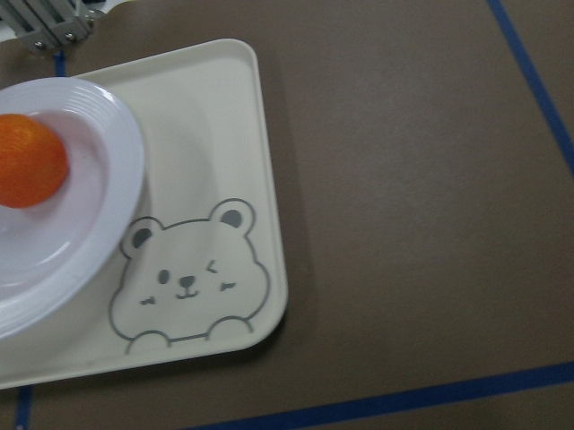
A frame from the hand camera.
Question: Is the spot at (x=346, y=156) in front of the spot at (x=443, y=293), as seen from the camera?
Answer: no

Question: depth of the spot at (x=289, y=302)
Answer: 27.6 cm

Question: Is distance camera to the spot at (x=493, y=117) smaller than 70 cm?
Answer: yes

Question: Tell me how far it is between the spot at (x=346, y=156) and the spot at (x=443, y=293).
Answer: 11.9 cm

